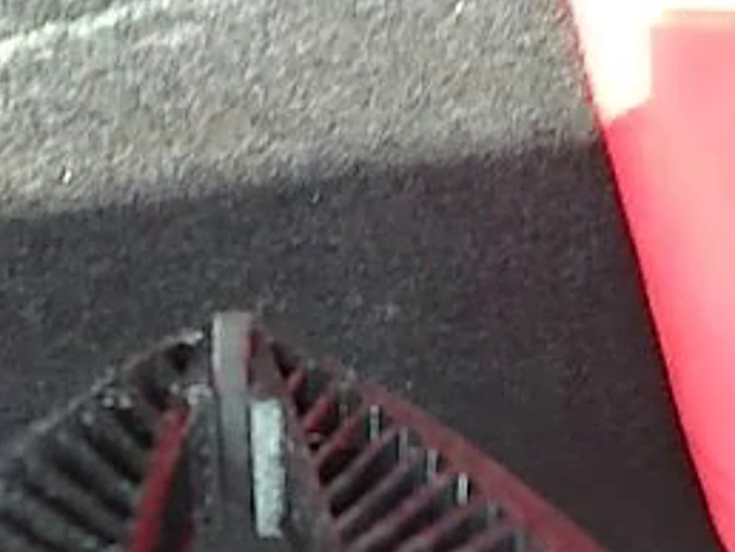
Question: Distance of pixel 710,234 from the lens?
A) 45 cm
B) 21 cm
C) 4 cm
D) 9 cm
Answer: B) 21 cm

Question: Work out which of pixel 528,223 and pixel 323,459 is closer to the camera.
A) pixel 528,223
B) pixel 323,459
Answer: B) pixel 323,459

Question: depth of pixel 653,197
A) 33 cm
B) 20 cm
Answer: B) 20 cm

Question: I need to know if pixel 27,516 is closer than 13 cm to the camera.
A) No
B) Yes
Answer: B) Yes

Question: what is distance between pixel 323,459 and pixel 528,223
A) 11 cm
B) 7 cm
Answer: A) 11 cm

